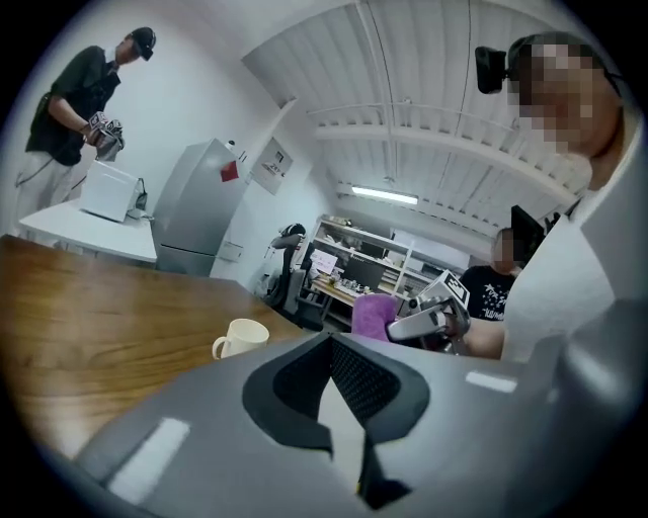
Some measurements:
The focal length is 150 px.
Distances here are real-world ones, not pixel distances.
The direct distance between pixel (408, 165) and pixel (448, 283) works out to 2.82m.
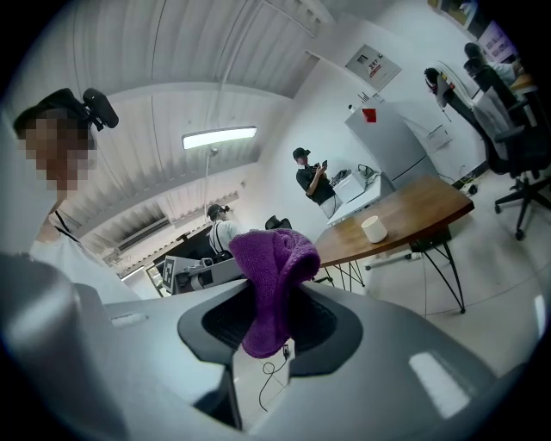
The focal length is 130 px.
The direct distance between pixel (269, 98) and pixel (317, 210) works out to 2.50m.
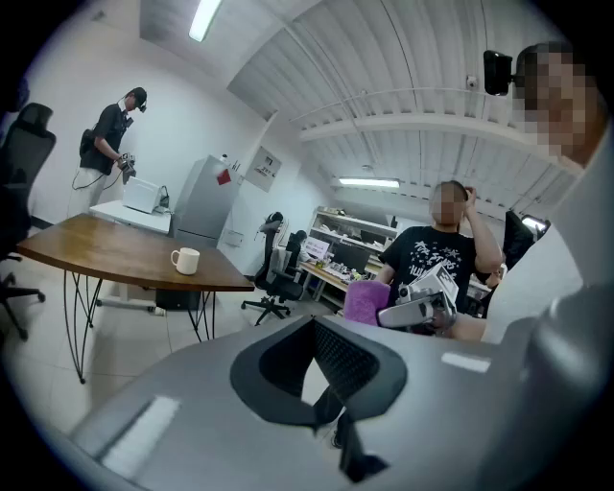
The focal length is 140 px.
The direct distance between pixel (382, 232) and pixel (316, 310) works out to 2.13m.
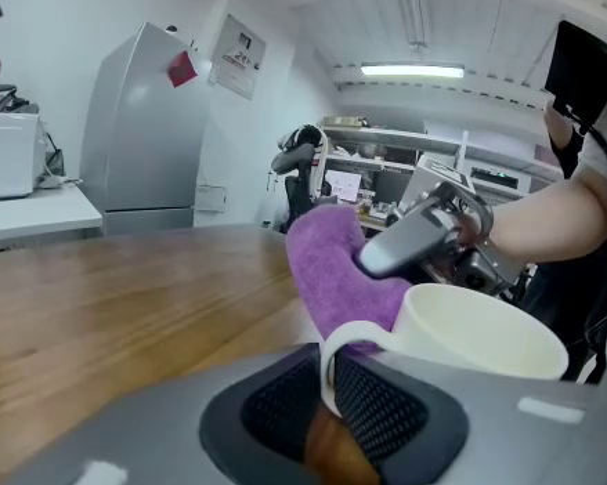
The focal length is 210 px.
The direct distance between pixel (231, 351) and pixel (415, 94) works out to 4.18m.
